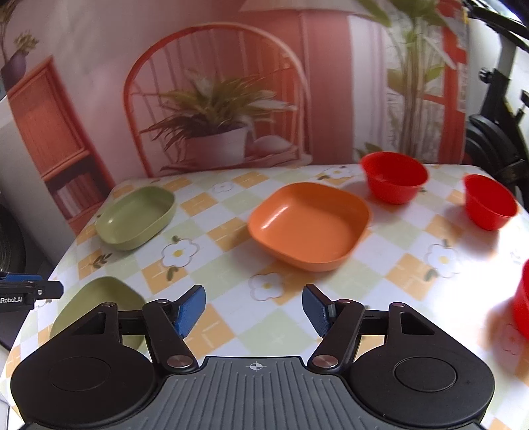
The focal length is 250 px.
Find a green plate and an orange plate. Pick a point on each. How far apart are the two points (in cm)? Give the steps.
Green plate: at (107, 288), depth ≈ 29.2 cm
Orange plate: at (309, 224), depth ≈ 34.9 cm
Offset in the image plane ≈ 29.5 cm
Depth offset = 34.9 - 29.2 = 5.7 cm
Total distance = sqrt(offset in the image plane^2 + depth offset^2) = sqrt(29.5^2 + 5.7^2) = 30.0 cm
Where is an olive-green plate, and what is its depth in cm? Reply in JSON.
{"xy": [136, 217], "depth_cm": 44.0}
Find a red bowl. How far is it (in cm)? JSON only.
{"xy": [395, 176], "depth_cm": 38.9}
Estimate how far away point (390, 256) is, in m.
0.283
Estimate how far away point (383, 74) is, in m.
0.445
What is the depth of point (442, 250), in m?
0.268
